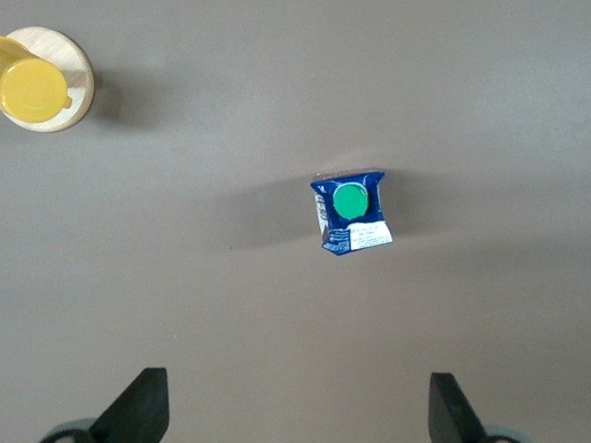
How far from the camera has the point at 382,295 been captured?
2.049 feet

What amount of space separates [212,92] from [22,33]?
24.8cm

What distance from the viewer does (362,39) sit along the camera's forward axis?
576 mm

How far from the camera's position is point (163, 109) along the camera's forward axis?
60.6 centimetres

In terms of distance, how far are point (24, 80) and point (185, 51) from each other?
0.20 metres

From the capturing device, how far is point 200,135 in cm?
60.8

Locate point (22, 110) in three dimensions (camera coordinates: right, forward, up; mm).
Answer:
(-274, 467, 111)

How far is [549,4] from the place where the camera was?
553 mm

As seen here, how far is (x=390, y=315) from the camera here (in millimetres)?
628

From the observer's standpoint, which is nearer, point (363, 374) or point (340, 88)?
point (340, 88)

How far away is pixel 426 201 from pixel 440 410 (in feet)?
1.63

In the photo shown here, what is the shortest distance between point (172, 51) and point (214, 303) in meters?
0.35

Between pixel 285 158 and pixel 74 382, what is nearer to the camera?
pixel 285 158

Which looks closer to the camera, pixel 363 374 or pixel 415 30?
pixel 415 30

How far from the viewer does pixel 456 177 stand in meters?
0.59

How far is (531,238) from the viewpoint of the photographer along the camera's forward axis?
23.57 inches

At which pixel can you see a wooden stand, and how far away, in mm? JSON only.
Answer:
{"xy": [80, 78], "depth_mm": 598}

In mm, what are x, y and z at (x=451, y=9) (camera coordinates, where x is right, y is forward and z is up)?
(202, 563, 274)
